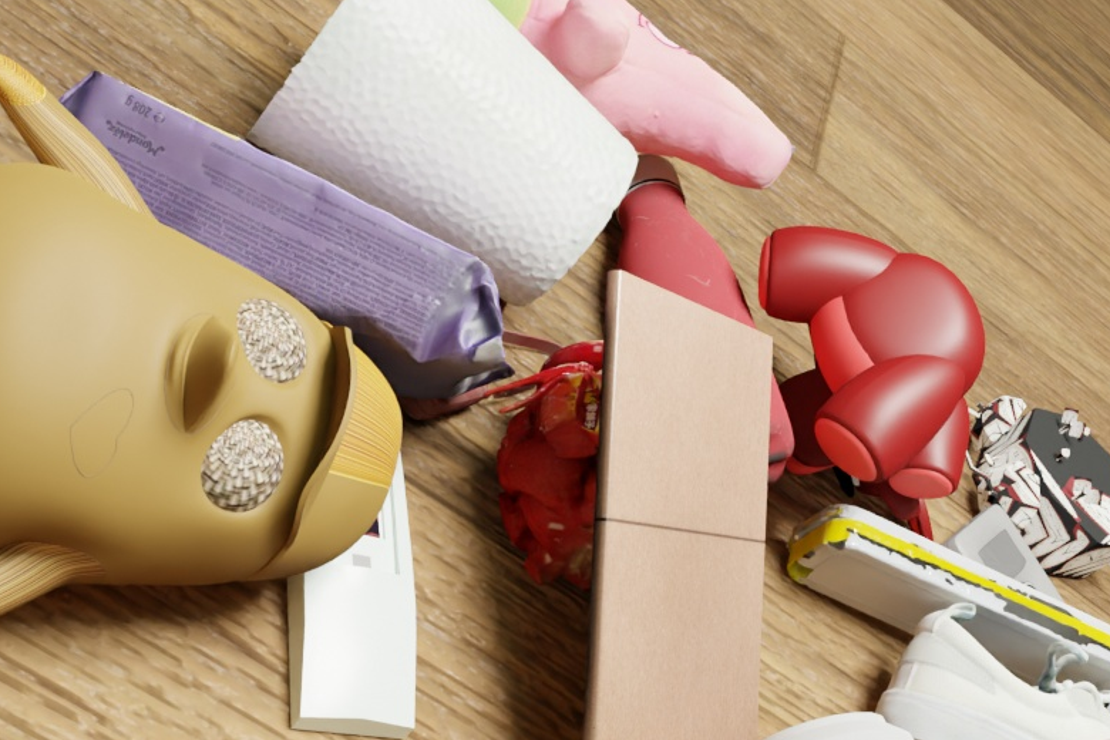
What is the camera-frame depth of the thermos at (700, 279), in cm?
74.2
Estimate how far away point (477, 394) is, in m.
0.651
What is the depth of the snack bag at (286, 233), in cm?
55.1
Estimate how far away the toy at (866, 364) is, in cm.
75.2
